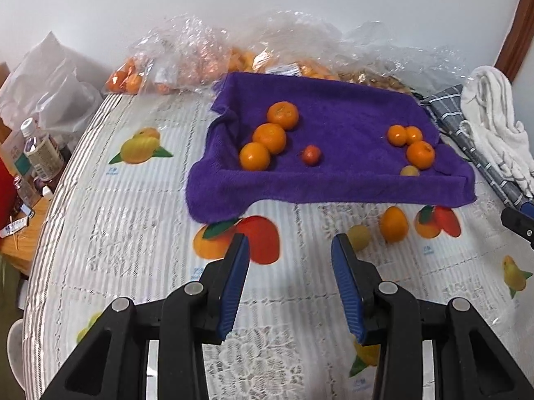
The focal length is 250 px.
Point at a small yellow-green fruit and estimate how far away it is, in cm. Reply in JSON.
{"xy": [358, 237], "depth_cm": 23.2}
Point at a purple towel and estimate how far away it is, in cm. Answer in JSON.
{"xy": [335, 195], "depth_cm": 26.7}
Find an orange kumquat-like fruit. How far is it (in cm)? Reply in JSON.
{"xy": [393, 224], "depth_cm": 24.2}
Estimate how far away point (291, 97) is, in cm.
38.6
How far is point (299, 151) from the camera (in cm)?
31.5
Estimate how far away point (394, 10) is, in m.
0.415
